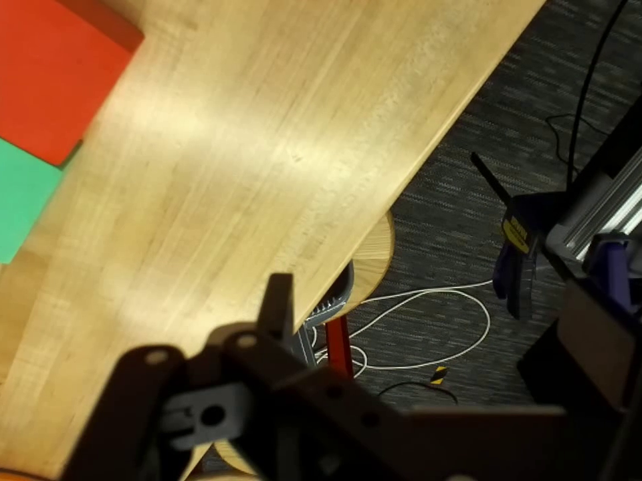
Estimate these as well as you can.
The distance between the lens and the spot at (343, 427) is 8.0 centimeters.
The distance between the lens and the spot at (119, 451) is 8.1 centimeters.
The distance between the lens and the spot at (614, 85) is 126.6 centimeters.
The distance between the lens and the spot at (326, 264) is 35.2 centimeters.
